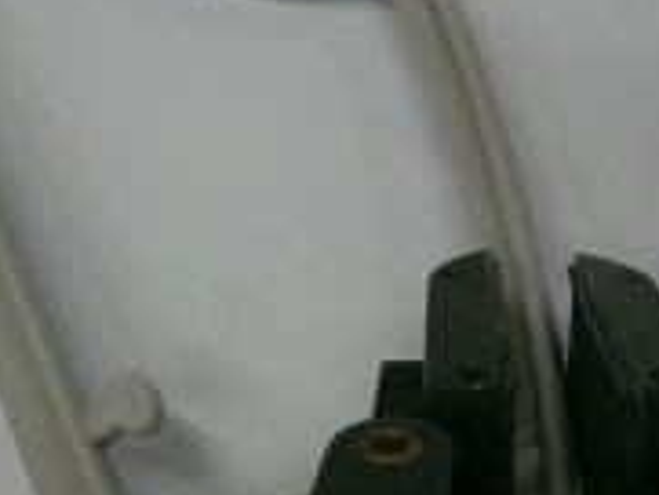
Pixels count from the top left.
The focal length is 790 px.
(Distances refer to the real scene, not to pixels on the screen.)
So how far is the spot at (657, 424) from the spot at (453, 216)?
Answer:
5.2 centimetres
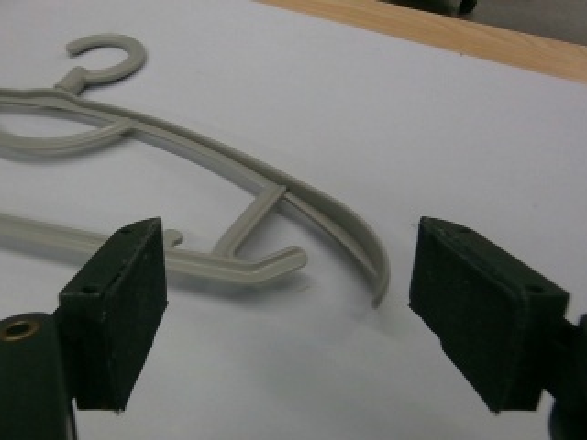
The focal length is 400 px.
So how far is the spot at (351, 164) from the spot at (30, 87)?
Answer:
22.2 centimetres
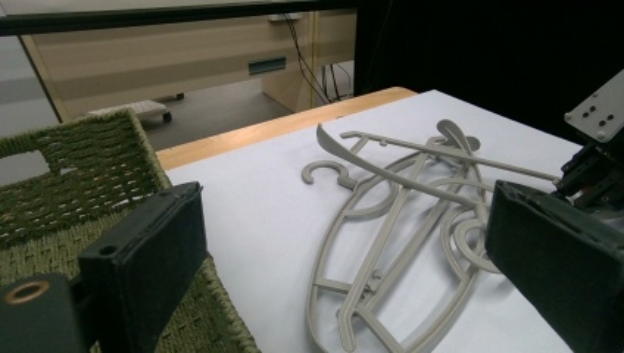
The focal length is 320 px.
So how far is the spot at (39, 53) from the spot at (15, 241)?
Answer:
111.4 centimetres
